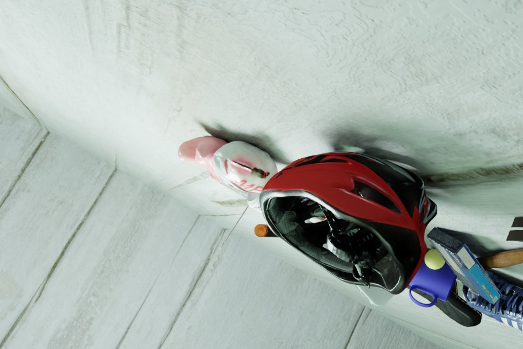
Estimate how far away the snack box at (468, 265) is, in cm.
86.4
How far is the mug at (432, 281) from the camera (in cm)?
103.2
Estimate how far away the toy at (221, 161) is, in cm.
96.3
